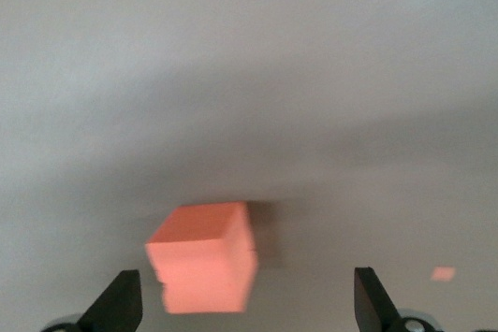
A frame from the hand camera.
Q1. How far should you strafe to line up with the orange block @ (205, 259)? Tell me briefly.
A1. Roughly 0.033 m left for the orange block @ (205, 259).

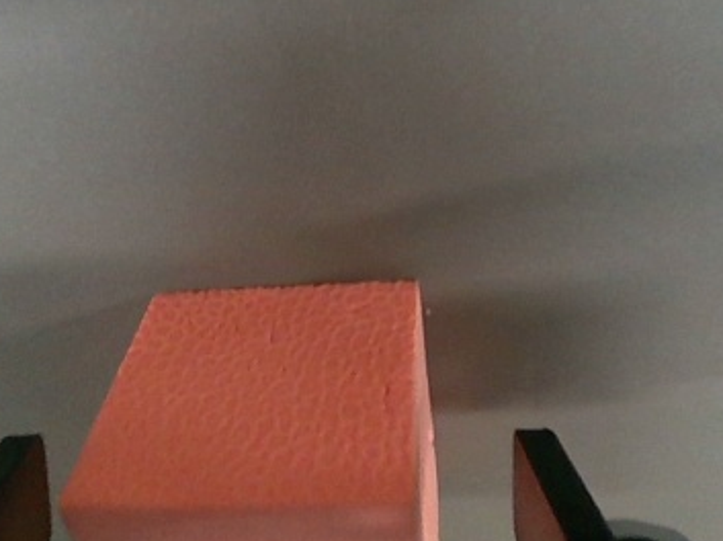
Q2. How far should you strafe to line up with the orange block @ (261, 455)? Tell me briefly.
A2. Roughly 0.002 m left for the orange block @ (261, 455).

